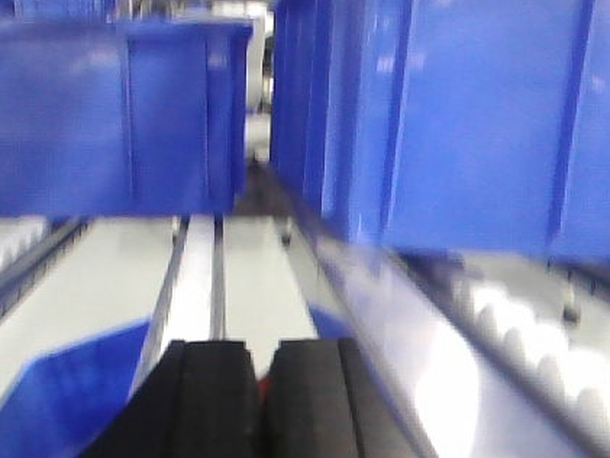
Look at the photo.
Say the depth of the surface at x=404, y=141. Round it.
41 centimetres.
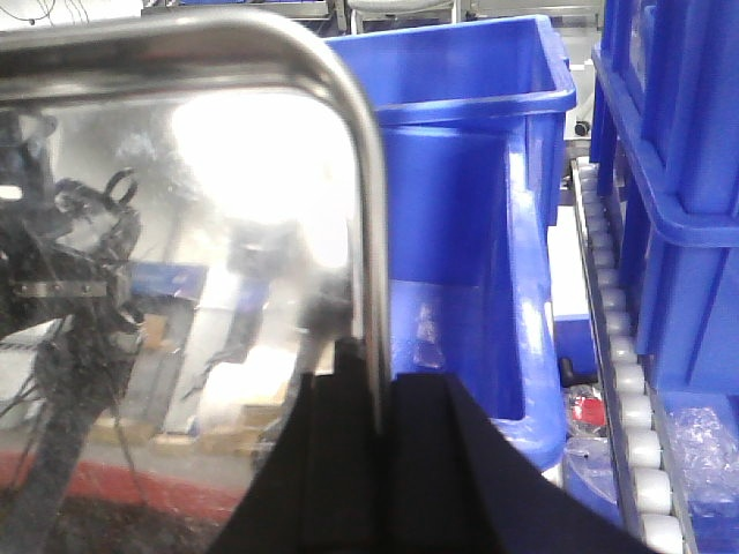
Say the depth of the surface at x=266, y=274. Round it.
16 centimetres.
